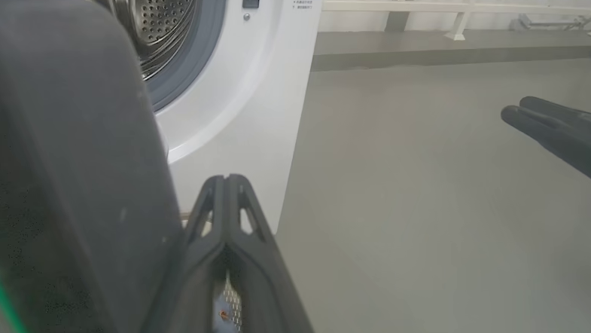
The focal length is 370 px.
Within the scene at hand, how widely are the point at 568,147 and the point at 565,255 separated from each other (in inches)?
28.80

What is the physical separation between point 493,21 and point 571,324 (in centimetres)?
137.4

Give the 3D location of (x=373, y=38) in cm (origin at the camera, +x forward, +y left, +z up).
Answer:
(162.1, -33.3, 55.0)

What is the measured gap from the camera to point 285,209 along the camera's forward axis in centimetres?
79.9

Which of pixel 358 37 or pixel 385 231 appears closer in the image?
pixel 385 231

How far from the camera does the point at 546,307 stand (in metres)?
0.736

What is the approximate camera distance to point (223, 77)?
470 mm

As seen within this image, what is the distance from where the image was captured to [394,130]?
1.133 metres

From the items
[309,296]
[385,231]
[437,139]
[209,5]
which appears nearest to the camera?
[209,5]

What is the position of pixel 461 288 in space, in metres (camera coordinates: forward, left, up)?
(0.732, -0.284, -0.210)

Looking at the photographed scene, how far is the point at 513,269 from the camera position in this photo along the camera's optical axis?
2.600 ft

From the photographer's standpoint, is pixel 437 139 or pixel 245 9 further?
pixel 437 139

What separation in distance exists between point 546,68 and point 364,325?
5.243 ft

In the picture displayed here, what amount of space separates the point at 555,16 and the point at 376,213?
1452 mm

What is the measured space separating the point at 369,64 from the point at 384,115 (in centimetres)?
38.2

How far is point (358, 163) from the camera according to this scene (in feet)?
3.216

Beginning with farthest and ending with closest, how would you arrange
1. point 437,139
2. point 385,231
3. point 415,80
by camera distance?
point 415,80 > point 437,139 > point 385,231

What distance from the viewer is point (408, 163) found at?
100.9 centimetres

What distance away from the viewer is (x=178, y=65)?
17.21 inches

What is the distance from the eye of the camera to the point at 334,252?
738mm

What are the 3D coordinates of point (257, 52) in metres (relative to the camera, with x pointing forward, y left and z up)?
(0.466, 0.048, 0.145)

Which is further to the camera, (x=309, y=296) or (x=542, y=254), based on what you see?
(x=542, y=254)

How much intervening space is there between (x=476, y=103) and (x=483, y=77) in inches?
9.73
